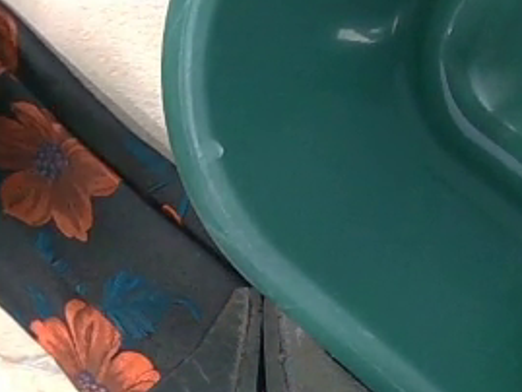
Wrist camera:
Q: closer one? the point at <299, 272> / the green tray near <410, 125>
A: The point at <299, 272>.
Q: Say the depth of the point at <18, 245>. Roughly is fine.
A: 21 centimeters.
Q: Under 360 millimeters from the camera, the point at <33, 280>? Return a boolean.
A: True
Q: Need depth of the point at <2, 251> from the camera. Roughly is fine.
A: 21 centimeters.
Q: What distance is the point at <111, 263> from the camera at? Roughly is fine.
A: 20 centimeters.
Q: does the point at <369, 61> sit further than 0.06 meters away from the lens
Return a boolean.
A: True
